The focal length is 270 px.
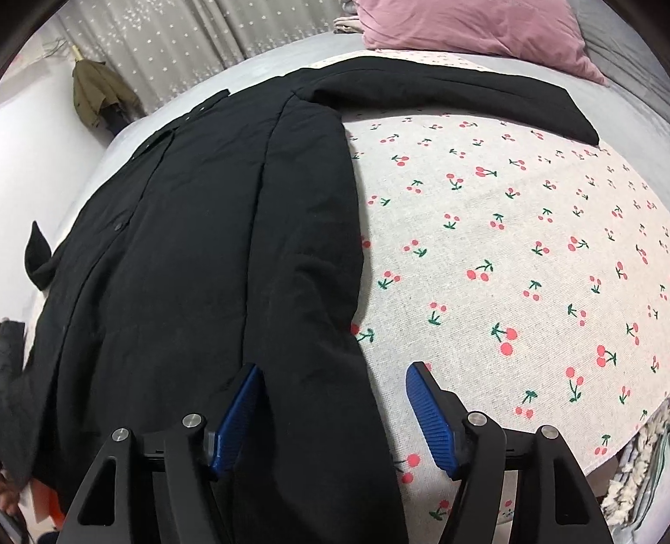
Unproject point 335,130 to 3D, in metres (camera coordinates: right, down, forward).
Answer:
(0.000, -0.113, 0.193)

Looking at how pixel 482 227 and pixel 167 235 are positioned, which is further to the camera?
pixel 167 235

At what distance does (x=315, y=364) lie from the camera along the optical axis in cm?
10.4

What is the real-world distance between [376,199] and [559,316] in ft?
0.438

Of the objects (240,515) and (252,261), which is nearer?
(240,515)

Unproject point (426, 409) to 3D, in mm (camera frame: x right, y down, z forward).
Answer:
(33, 48, 82)

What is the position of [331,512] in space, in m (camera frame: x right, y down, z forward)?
(-0.001, 0.084, 0.066)

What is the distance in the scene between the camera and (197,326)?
13.5 centimetres

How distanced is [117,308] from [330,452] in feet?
0.671

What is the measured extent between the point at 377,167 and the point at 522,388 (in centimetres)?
17.4

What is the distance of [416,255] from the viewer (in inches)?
5.63

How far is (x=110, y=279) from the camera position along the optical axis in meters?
0.203

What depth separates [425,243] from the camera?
14.5cm

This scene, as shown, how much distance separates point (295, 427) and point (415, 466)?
5.4cm

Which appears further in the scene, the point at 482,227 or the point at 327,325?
the point at 482,227

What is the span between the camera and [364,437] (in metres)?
0.086

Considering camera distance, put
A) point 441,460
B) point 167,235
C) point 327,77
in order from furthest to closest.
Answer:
point 327,77, point 167,235, point 441,460

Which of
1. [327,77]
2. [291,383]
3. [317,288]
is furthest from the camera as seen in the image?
[327,77]

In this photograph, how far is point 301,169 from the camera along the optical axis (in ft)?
0.580

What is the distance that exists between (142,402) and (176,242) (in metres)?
0.125

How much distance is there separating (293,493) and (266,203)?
0.538 feet

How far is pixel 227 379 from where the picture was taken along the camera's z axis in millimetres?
115

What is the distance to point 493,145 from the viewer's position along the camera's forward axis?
0.180 metres
